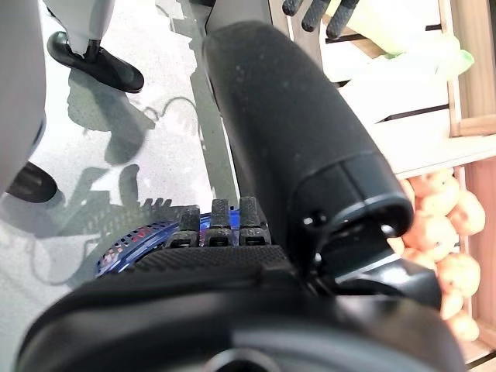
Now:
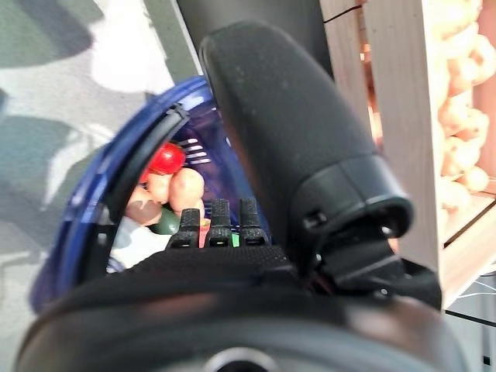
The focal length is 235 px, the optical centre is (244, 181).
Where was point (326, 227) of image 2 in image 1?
on the gripper
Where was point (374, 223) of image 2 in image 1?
on the gripper
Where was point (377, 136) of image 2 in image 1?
hidden
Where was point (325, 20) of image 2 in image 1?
hidden
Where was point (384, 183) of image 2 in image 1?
on the gripper
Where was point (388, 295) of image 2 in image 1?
on the gripper
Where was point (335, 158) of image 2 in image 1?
on the gripper
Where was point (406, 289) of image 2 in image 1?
on the gripper
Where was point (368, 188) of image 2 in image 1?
on the gripper
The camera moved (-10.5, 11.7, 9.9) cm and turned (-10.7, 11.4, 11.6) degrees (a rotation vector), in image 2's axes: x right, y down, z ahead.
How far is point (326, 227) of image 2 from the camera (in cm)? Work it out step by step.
Match in image 1: it moves with the camera, so can't triangulate
Depth: about 5.4 cm
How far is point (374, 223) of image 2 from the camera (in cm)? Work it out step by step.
Match in image 1: it moves with the camera, so can't triangulate
Depth: about 5.9 cm
